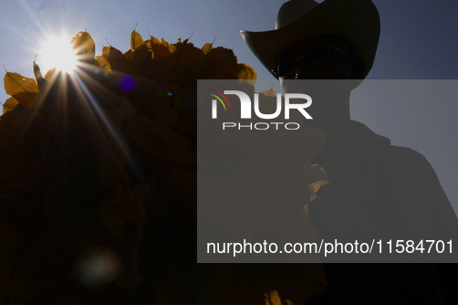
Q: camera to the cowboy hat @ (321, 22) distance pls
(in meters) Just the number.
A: 0.800
